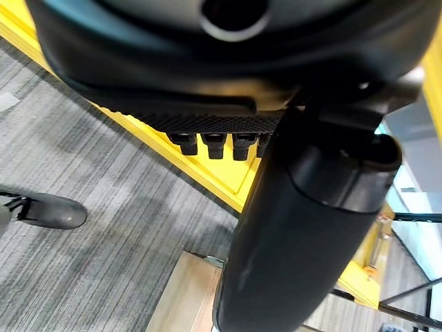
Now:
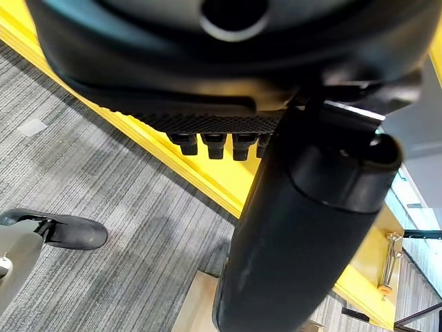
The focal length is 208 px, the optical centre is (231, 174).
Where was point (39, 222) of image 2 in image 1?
[12, 198]
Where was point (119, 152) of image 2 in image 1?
[97, 129]
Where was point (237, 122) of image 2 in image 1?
on the gripper
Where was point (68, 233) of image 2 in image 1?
[45, 211]
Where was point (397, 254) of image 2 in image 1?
[385, 236]
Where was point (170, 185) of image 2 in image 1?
[154, 164]
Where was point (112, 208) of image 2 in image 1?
[91, 187]
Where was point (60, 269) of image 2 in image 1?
[39, 247]
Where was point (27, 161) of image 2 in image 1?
[0, 137]
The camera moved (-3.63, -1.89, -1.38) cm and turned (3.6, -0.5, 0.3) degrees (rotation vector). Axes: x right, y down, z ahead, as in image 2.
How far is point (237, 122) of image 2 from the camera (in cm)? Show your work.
Same point in image 1: it moves with the camera, so can't triangulate
Depth ≈ 7.8 cm
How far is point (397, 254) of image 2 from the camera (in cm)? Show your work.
Same point in image 1: (385, 236)
Lens distortion: small
Corrected for the turn = (385, 236) rotated by (-3.6, 0.5, -0.3) degrees = (391, 250)
Parallax in x = 391 − 397 = -6 px, too small to triangulate
Depth ≈ 88.5 cm
